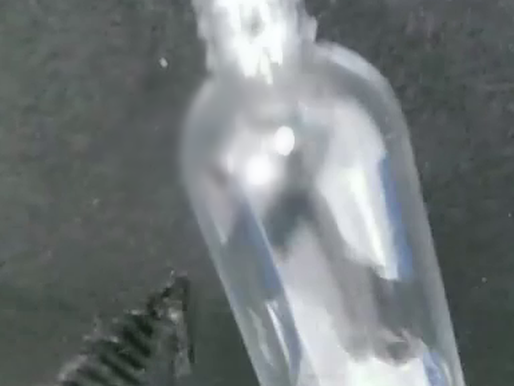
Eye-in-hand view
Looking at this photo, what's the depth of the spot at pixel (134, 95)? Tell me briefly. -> 13.3 cm.
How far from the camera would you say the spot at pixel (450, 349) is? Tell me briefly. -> 15.4 cm, roughly.
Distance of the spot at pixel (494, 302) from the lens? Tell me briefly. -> Close to 15.2 cm.
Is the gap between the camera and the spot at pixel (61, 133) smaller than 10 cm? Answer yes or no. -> no
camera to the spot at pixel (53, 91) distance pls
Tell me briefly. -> Roughly 13.3 cm from the viewpoint.
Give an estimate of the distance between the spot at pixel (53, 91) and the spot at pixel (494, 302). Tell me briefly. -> The distance is about 11.6 cm.
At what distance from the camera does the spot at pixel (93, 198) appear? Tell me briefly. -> About 14.4 cm from the camera.
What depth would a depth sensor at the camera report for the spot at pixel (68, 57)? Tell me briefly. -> It's 13.0 cm away.
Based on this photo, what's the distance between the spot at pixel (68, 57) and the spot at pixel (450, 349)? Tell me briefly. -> Straight line: 11.5 cm.
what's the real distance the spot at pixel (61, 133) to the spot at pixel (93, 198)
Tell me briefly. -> Best guess: 1.7 cm.
